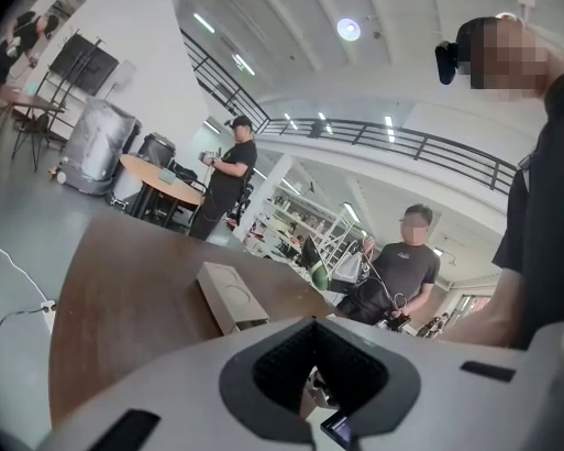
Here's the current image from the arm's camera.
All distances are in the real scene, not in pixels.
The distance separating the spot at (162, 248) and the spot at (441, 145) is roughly 11.7 feet.
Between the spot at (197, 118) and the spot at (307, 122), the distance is 9.3 feet.
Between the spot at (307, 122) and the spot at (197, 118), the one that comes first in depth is the spot at (197, 118).
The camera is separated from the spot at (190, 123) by 10.1 feet.
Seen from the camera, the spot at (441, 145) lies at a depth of 6.0 feet.
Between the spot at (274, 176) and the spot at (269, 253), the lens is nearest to the spot at (269, 253).
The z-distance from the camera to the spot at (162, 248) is 1.8 feet.
